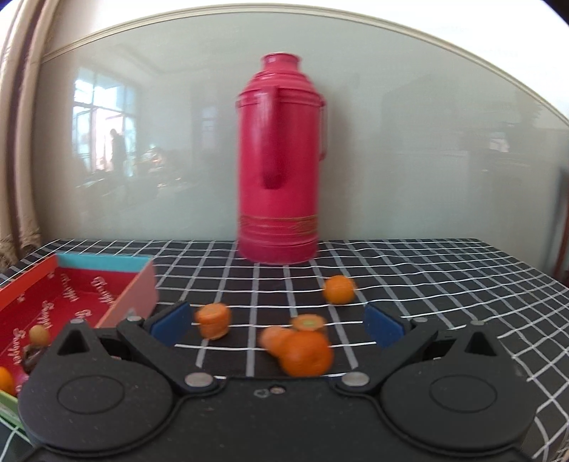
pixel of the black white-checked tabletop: (445,284)
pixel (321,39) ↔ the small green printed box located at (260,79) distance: can't see any small green printed box
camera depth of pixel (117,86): 44.8 centimetres
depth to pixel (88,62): 41.6 centimetres
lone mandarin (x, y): (340,289)
